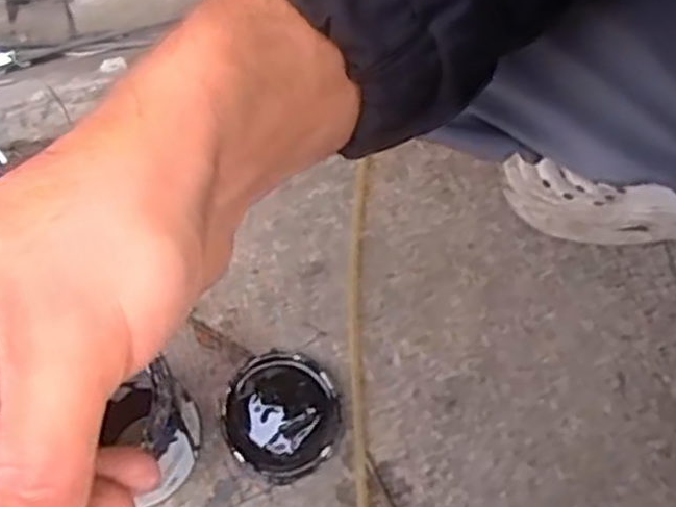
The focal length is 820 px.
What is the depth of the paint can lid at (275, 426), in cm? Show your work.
Edge pixels: (280, 351), (280, 484)
True size ≈ 10.8 cm
Apparent size = 484 - 351 = 133 px
Distance from the camera = focal length · true size / apparent size = 820 · 10.8 / 133 = 66.6 cm
